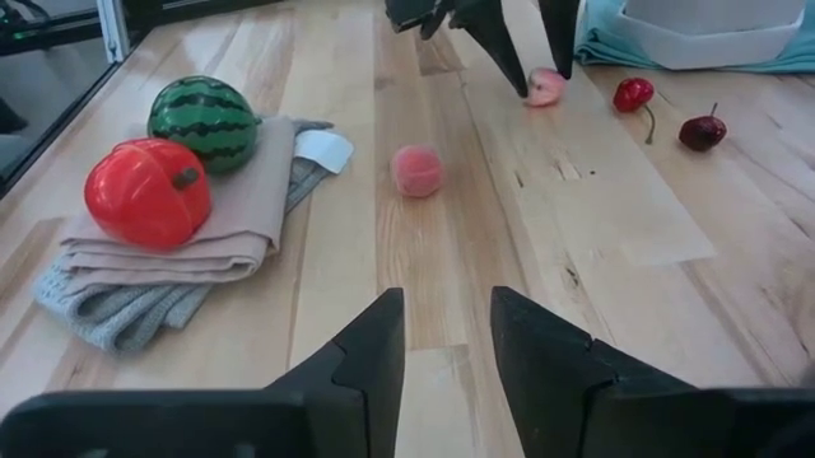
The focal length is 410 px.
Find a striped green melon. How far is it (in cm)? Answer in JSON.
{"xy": [201, 116], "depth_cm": 23.6}
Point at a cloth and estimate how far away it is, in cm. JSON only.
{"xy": [604, 48], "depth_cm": 33.3}
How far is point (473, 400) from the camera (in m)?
0.177
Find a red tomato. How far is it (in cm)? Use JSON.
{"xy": [148, 202], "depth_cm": 20.4}
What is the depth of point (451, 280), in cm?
22.0
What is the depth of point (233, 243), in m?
0.223
